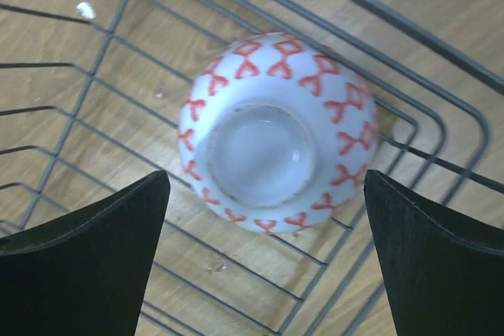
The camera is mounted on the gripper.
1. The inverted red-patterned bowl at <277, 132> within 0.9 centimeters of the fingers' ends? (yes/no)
No.
